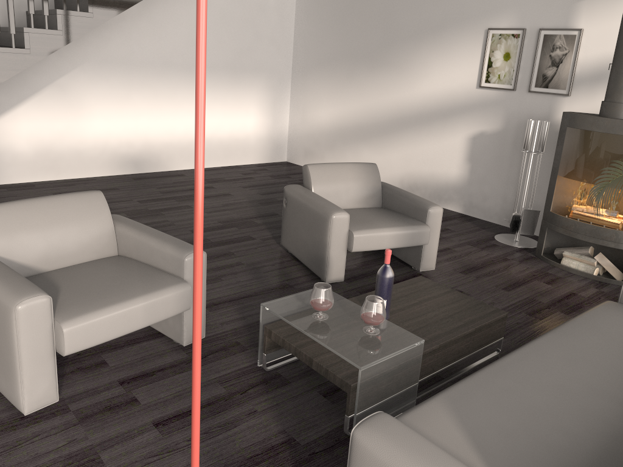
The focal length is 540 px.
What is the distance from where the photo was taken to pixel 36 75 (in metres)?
5.66

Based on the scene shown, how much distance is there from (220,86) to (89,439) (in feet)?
18.4

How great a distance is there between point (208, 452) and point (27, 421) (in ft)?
2.51

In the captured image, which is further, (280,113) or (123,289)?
(280,113)

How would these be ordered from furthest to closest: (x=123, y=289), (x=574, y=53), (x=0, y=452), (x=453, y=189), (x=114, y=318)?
(x=453, y=189) > (x=574, y=53) > (x=123, y=289) > (x=114, y=318) > (x=0, y=452)

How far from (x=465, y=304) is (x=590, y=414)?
118 cm

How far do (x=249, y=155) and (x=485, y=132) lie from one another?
135 inches

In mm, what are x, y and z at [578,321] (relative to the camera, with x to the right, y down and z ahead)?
(1231, 505, 2488)

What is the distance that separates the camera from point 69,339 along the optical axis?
218cm

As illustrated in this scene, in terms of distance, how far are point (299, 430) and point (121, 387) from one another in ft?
2.77

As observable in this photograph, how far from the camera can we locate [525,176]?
5281 millimetres

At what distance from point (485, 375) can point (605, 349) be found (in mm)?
642

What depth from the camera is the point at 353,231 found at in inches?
143

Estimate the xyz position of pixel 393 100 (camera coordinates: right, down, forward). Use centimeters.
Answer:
(98, -134, 642)

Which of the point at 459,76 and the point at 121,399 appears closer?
the point at 121,399

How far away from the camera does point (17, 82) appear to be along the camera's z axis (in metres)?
5.56

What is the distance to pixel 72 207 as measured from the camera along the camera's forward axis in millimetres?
2841

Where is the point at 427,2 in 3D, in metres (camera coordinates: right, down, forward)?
(1.27, -2.30, 5.89)

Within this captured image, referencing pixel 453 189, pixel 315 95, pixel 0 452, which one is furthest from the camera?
pixel 315 95

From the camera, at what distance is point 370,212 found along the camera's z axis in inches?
162

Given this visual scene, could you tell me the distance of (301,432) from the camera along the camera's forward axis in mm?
2250

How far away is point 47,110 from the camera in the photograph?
19.1ft

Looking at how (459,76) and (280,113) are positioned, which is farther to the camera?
(280,113)
